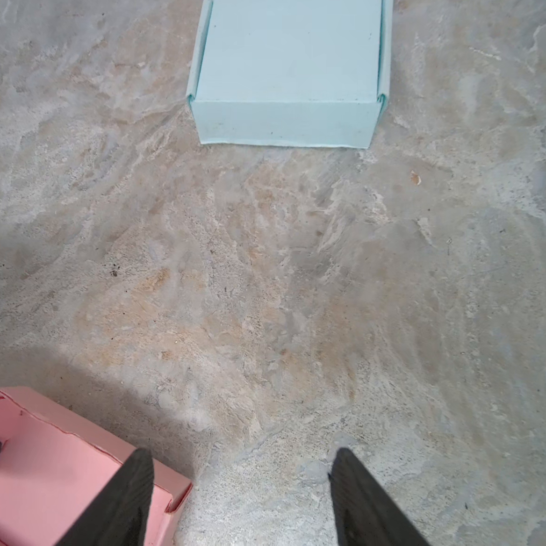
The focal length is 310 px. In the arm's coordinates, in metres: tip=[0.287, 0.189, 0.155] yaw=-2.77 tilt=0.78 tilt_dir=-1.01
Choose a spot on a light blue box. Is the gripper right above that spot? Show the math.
Light blue box: pixel (290, 53)
Going straight down, the gripper lands at: (268, 420)
Error right in the picture: about 0.032 m
Error up in the picture: about 0.260 m
Picture right, in the arm's axes = (cos(yaw), sin(yaw)) = (cos(-2.77), sin(-2.77)) = (-0.932, -0.363)
Picture up, in the arm's axes = (-sin(yaw), cos(yaw)) = (0.363, -0.932)
Move = error right * picture right + error up * picture up = 0.032 * (-0.932, -0.363) + 0.260 * (0.363, -0.932) = (0.065, -0.254) m
Target = tip + move = (0.287, 0.189) + (0.065, -0.254) = (0.352, -0.065) m
Distance to move = sqrt(0.065^2 + (-0.254)^2) = 0.262 m
Lined up (within 0.02 m)? 0.262 >= 0.02, so no
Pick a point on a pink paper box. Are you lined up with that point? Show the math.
Pink paper box: pixel (60, 459)
Going straight down, the gripper lands at: (268, 420)
Error right in the picture: about -0.162 m
Error up in the picture: about -0.027 m
Picture right, in the arm's axes = (cos(yaw), sin(yaw)) = (cos(-2.77), sin(-2.77)) = (-0.932, -0.363)
Picture up, in the arm's axes = (-sin(yaw), cos(yaw)) = (0.363, -0.932)
Move = error right * picture right + error up * picture up = -0.162 * (-0.932, -0.363) + (-0.027) * (0.363, -0.932) = (0.141, 0.084) m
Target = tip + move = (0.287, 0.189) + (0.141, 0.084) = (0.428, 0.273) m
Distance to move = sqrt(0.141^2 + 0.084^2) = 0.164 m
Lined up (within 0.02 m)? 0.164 >= 0.02, so no
